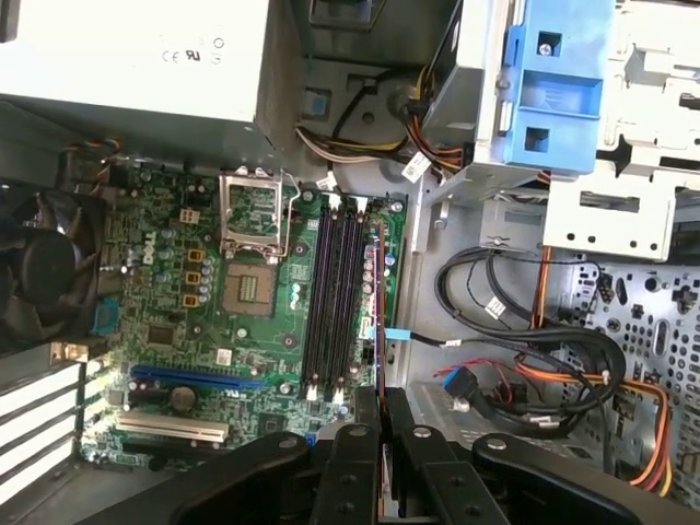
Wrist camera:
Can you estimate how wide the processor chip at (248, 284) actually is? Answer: Measured across, the processor chip at (248, 284) comes to 40 millimetres.
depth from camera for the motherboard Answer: Judging by eye, the motherboard is 350 millimetres from the camera.
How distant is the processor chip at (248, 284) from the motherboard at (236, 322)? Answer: The distance of the motherboard at (236, 322) from the processor chip at (248, 284) is about 32 millimetres.
